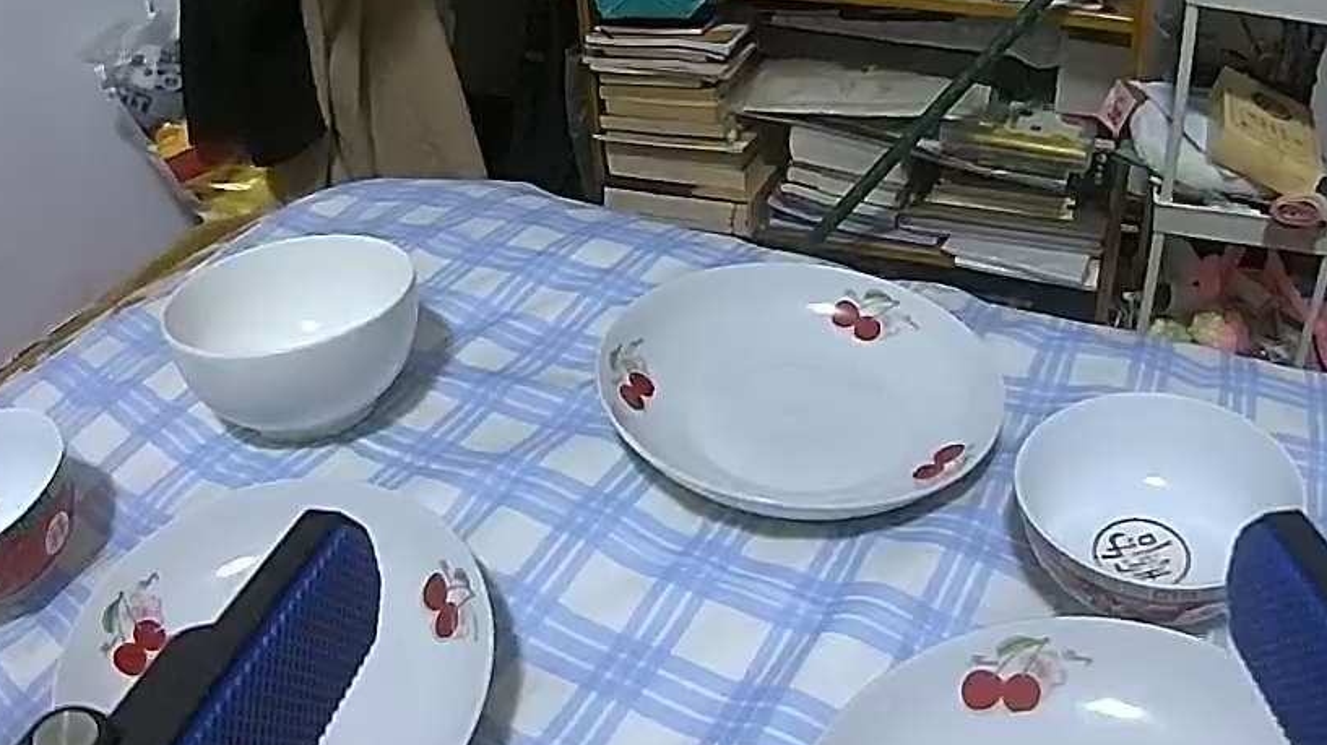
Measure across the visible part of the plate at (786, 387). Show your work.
Physical size ≈ 18.7 cm
Edges: (601, 391), (1002, 391)
Size in the image = 1002 - 601 = 401 px
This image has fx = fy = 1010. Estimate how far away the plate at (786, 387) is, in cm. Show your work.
Distance from the camera = focal length · physical size / size in the image = 1010 · 18.7 / 401 = 47.1 cm
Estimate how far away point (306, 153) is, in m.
1.20
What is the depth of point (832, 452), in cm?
45.1
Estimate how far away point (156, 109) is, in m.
1.10
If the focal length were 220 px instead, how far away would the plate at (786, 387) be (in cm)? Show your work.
Distance from the camera = focal length · physical size / size in the image = 220 · 18.7 / 401 = 10.3 cm
